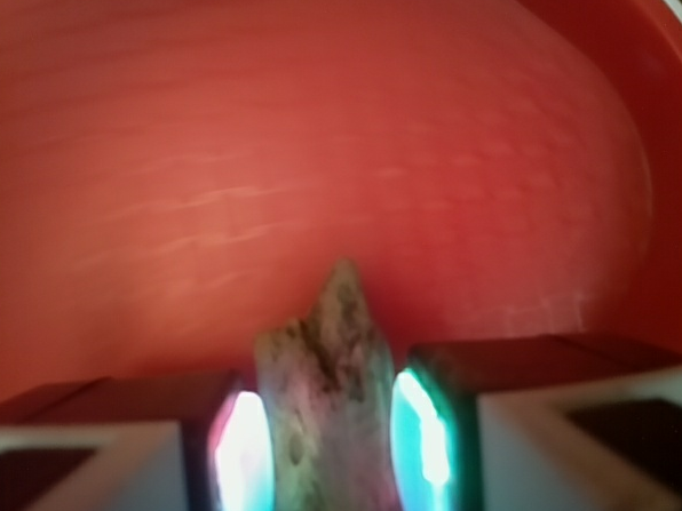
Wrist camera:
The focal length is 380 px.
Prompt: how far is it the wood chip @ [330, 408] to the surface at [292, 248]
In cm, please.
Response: 3.2cm.

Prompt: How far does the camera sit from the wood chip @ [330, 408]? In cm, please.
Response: 6.9cm.

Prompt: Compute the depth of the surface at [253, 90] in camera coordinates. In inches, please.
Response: 3.1in.

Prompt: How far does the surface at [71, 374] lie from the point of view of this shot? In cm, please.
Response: 7.1cm.

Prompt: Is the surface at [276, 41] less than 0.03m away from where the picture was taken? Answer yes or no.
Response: No.

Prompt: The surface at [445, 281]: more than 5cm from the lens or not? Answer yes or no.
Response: Yes.

